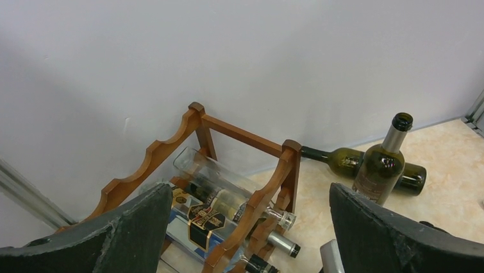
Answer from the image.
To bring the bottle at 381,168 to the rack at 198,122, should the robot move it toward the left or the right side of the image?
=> Left
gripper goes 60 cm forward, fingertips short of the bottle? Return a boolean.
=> False
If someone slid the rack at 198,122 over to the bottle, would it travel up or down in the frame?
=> Down
